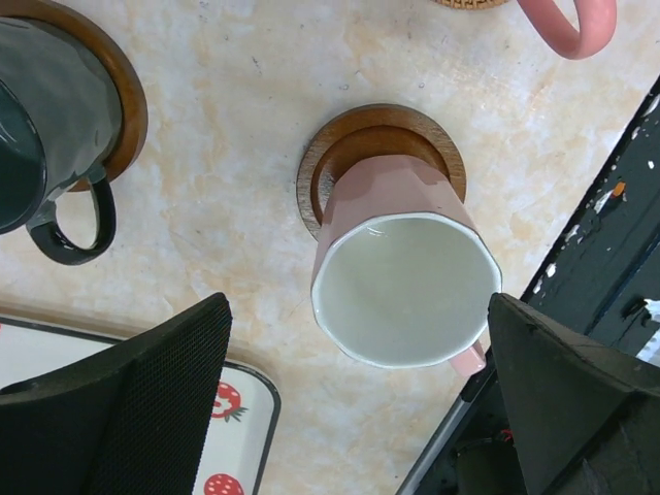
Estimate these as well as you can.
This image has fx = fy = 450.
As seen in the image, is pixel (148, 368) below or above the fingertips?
below

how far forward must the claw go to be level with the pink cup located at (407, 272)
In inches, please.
2.3 in

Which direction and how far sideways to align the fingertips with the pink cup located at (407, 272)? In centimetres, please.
right by 2.5 cm

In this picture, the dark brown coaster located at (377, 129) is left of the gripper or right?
right

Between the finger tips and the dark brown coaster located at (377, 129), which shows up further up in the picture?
the dark brown coaster located at (377, 129)

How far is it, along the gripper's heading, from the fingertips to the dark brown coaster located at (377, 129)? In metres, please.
0.146 m

